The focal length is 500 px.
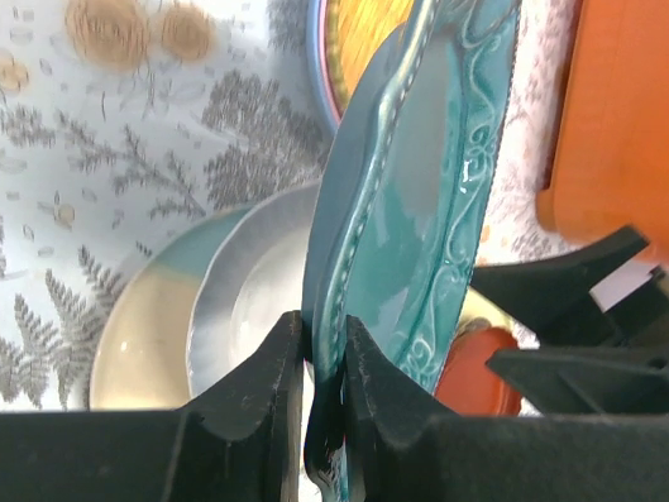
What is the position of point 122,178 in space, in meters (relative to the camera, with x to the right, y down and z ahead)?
(-0.112, -0.038, 0.259)

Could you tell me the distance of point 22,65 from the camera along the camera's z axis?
0.221 meters

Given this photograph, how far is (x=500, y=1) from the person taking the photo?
18.2 cm

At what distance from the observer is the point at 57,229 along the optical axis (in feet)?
0.795

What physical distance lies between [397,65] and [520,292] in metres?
0.265

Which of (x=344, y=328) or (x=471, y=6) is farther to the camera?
(x=471, y=6)

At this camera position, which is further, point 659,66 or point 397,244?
point 659,66

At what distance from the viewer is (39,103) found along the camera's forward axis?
0.228 metres

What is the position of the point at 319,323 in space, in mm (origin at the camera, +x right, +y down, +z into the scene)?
(-4, 17, 119)

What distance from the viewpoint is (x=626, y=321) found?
31.6cm

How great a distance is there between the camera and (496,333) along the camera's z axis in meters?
0.501

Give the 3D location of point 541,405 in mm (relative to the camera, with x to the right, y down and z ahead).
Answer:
(114, 85, 270)

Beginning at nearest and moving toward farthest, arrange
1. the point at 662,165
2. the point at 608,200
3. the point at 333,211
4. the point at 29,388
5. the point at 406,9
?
1. the point at 333,211
2. the point at 29,388
3. the point at 406,9
4. the point at 662,165
5. the point at 608,200

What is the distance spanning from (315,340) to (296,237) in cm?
20.8

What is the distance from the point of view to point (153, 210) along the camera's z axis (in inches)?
10.77

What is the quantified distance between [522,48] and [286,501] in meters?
0.518

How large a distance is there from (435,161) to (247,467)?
192mm

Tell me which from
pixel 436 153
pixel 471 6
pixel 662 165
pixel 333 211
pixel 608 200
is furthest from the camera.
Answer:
pixel 608 200

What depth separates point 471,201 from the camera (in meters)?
0.249

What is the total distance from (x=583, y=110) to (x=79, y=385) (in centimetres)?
52.8

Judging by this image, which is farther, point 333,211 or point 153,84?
point 153,84

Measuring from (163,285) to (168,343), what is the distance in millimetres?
37

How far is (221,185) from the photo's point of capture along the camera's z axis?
0.982 ft
